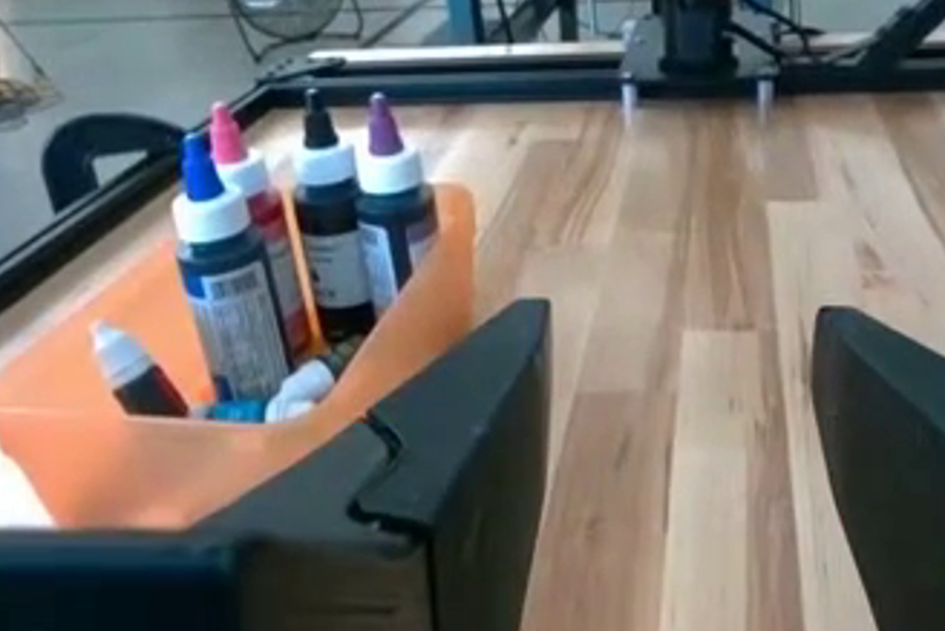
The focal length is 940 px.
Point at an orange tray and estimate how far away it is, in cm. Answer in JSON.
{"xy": [125, 471], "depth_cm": 30.1}
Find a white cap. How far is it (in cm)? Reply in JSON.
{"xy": [125, 364], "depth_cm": 34.1}
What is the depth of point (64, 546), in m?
0.034
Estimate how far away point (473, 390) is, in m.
0.080
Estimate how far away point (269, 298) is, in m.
0.385
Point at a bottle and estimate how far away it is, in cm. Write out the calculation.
Position in the image: (220, 243)
Endpoints: (191, 136), (256, 399)
Size in pixels = sqrt((256 - 191)^2 + (399 - 136)^2) = 271 px
Actual size ≈ 11.3 cm
Depth = focal length * actual size / size in pixels = 940 * 11.3 / 271 = 39.2 cm
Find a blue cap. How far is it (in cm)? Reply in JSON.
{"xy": [194, 154], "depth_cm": 36.4}
